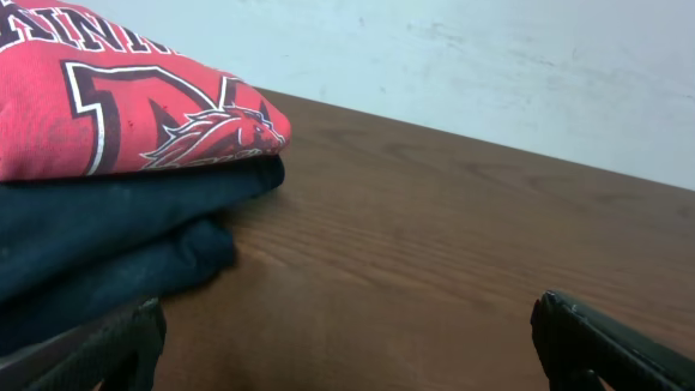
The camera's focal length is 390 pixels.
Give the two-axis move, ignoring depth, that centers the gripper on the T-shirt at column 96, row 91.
To center the T-shirt at column 96, row 91 on the tool axis, the gripper moves 118 mm to the left and 28 mm up.
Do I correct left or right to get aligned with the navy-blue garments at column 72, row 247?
The lateral correction needed for the navy-blue garments at column 72, row 247 is to the left.
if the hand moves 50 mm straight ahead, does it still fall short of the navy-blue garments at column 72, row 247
yes
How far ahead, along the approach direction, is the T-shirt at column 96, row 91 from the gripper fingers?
The forward offset of the T-shirt at column 96, row 91 from the gripper's fingertips along the gripper's pointing direction is 108 mm.
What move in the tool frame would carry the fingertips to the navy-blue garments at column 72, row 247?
The TCP reaches the navy-blue garments at column 72, row 247 after a tool-frame translation of 133 mm to the left, 40 mm down and 80 mm forward.
